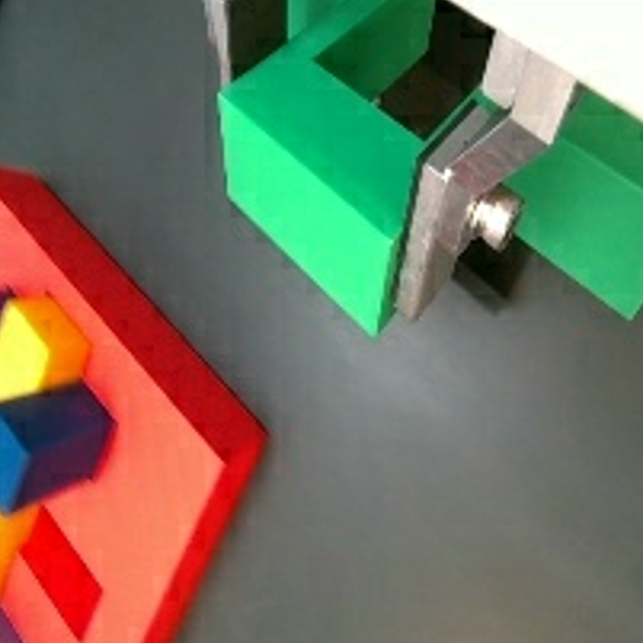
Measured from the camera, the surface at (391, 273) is 0.134m away.
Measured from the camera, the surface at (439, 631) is 0.271m away.
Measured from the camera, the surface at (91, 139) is 0.338m away.
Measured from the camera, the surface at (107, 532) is 0.279m away.
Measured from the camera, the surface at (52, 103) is 0.349m away.
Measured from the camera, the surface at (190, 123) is 0.310m away.
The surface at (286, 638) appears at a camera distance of 0.303m.
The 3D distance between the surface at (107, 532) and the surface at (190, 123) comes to 0.190m.
